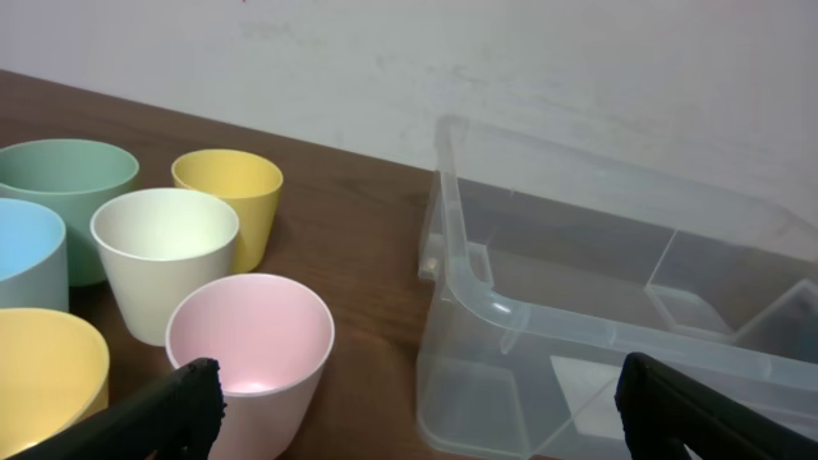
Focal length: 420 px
To be in the horizontal centre of the wrist-camera image, the blue bowl at pixel <32, 225> would need to be nudged to the right.
Moving the pink cup at pixel <251, 321> over to the blue bowl at pixel <32, 225> requires a horizontal shift in the frame to the left.
The way the pink cup at pixel <251, 321> must go, vertically in the frame, to land at the blue bowl at pixel <32, 225> is up.
